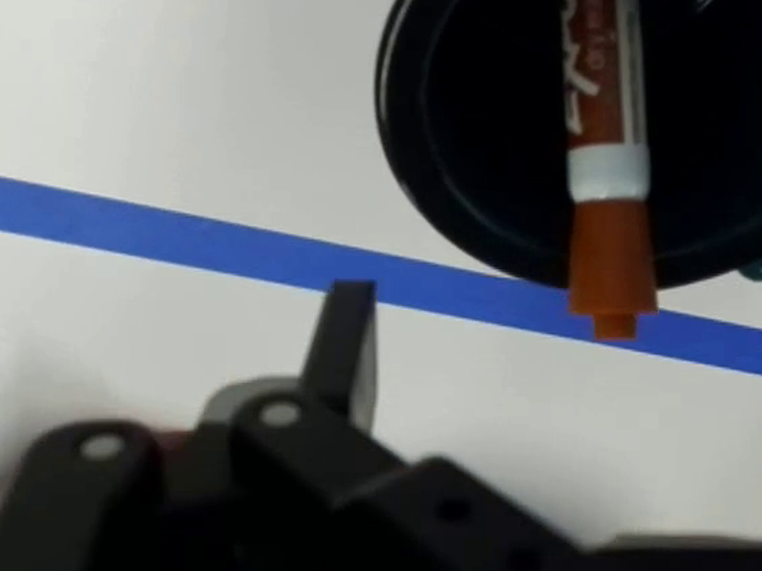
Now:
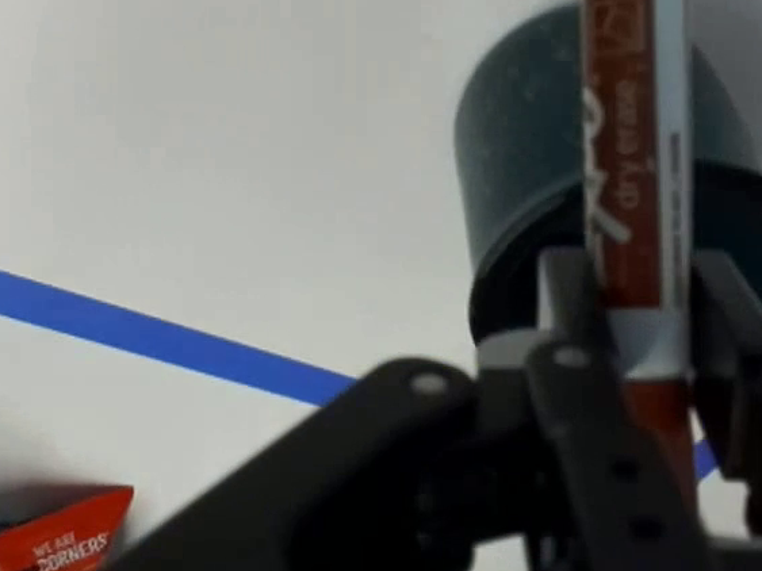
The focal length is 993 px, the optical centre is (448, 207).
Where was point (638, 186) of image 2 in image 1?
moved
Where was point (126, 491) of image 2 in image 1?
hidden
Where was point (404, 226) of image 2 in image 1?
hidden
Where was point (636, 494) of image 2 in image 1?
on the gripper
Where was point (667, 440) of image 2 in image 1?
on the gripper
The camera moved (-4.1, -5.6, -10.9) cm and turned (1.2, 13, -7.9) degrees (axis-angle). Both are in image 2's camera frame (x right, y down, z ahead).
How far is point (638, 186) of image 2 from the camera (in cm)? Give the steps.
Match in image 1: it moved, so can't triangulate
Depth: about 15.6 cm
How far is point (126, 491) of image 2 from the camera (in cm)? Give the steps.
Match in image 1: hidden, so can't triangulate
Depth: about 48.1 cm
